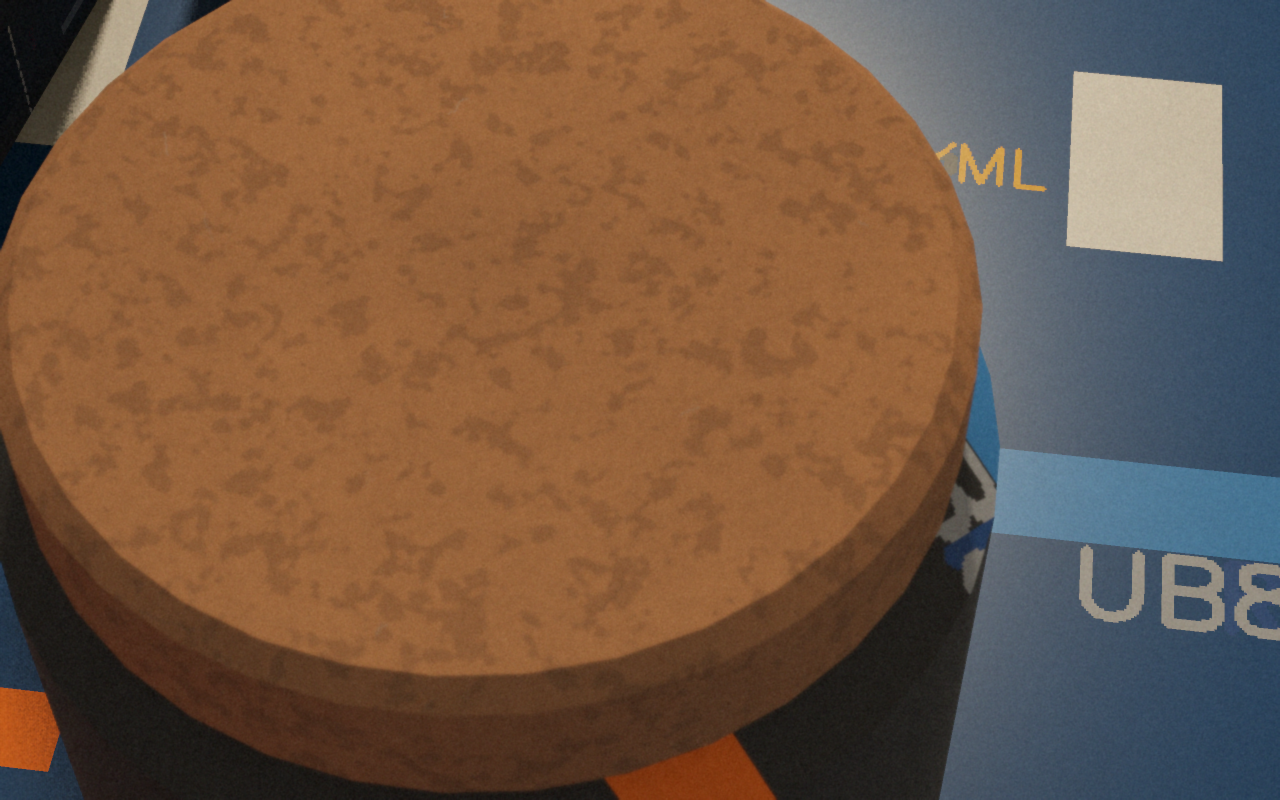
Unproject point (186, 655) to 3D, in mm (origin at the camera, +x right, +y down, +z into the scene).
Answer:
(-32, 18, 182)

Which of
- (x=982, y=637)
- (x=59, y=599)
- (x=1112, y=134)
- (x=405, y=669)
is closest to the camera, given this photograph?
(x=405, y=669)

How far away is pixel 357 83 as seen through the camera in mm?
210

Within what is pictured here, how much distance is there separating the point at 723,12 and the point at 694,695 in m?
0.062

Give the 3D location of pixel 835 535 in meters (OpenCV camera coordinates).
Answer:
(0.014, 0.010, 0.184)

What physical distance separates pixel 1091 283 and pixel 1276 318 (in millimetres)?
28

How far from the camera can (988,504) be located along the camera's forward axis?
0.685 ft

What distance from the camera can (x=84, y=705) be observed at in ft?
0.649

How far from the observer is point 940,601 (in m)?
0.202

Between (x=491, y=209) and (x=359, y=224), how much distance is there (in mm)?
10

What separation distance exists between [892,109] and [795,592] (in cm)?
4.6

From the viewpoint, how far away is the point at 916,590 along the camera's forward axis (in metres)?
0.201

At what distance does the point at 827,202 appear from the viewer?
20.2 cm

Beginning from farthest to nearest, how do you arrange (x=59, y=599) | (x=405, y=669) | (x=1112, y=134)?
1. (x=1112, y=134)
2. (x=59, y=599)
3. (x=405, y=669)

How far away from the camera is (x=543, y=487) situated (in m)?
0.186

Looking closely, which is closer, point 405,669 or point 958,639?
point 405,669

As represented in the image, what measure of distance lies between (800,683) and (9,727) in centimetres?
18.7

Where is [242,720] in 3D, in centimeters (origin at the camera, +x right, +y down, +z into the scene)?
(-2.8, 2.3, 18.5)

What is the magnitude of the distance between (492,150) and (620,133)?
0.010m

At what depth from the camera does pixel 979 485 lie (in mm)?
209

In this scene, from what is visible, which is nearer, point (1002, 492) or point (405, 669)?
point (405, 669)

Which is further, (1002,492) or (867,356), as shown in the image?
(1002,492)

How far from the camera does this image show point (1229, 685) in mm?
352
